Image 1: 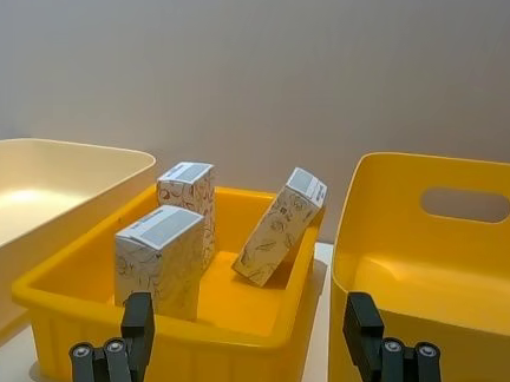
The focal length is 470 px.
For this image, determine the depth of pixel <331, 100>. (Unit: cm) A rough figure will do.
49 cm
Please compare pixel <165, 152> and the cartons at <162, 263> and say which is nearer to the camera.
the cartons at <162, 263>
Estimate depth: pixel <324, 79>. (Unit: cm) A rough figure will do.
49 cm
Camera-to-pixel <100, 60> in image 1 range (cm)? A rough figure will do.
56 cm
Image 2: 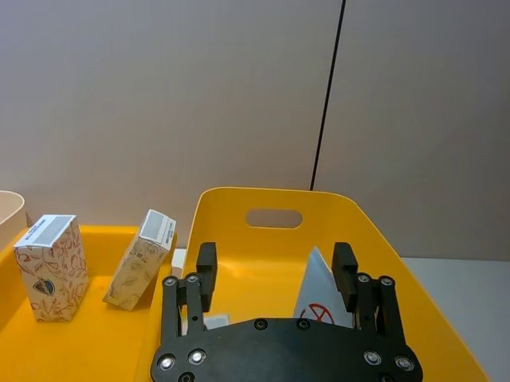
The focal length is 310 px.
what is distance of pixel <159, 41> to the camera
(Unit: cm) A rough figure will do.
36 cm
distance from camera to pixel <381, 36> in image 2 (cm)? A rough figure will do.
37 cm
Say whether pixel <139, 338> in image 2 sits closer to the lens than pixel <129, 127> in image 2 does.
yes
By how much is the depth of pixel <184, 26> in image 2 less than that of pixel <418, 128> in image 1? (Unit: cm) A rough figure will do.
12 cm
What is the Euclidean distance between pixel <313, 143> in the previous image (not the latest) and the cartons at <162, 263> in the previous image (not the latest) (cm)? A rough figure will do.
28 cm
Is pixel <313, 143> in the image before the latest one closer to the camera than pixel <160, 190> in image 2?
no
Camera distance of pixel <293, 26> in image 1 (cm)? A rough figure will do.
48 cm
